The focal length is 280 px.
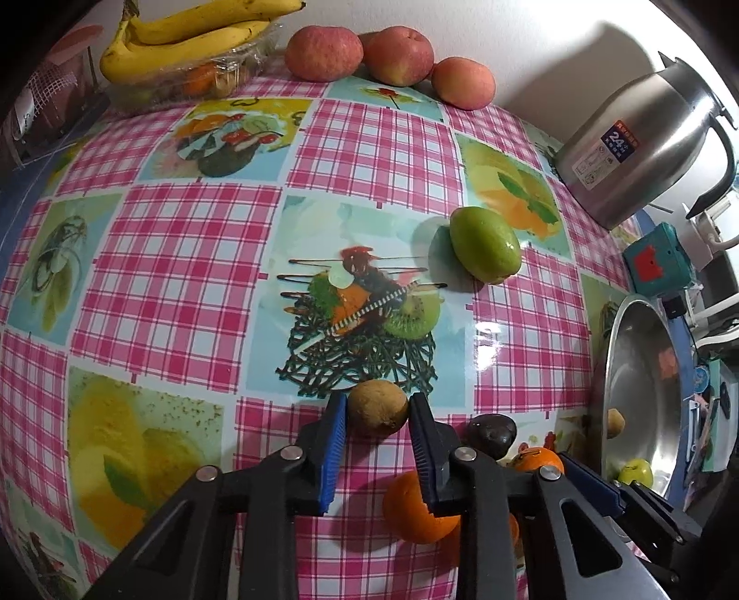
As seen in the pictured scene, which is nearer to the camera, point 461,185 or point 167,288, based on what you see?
point 167,288

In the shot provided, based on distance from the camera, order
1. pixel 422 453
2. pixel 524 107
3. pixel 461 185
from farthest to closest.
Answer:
pixel 524 107 → pixel 461 185 → pixel 422 453

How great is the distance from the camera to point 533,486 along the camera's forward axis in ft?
0.207

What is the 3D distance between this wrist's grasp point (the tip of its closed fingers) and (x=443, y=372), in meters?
0.042

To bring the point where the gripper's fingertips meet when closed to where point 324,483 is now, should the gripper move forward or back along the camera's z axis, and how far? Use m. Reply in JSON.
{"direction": "back", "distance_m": 0.061}

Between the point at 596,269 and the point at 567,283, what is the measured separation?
0.066 metres

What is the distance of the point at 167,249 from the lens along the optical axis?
12.9 centimetres

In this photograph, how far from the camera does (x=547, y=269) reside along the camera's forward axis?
0.193 meters

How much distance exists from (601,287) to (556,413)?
0.147 metres

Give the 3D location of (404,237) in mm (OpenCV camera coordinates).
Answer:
(18, -53, 166)

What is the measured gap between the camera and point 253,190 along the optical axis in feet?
0.493

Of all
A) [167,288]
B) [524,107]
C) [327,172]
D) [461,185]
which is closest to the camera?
[167,288]

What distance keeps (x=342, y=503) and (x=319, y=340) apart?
0.270 ft

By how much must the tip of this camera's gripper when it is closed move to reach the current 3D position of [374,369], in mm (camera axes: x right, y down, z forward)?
(0, -12, 10)

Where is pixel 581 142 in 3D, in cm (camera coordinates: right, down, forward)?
(24.1, -21.2, 21.0)

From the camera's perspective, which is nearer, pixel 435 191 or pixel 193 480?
pixel 193 480

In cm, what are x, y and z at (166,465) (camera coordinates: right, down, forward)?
(-10.4, 7.0, 10.0)

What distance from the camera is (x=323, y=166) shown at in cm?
16.6

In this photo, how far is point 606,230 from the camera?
10.00 inches

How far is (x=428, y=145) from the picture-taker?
196mm

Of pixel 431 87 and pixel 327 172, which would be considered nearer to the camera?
pixel 327 172

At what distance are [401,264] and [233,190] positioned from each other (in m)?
0.115

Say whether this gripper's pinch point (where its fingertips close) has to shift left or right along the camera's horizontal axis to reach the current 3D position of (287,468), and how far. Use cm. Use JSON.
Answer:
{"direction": "left", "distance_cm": 2.4}

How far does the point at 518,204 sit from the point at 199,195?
24.3 cm

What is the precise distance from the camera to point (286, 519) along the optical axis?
0.179 ft

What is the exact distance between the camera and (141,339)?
4.44 inches

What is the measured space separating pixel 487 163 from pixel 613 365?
0.710 ft
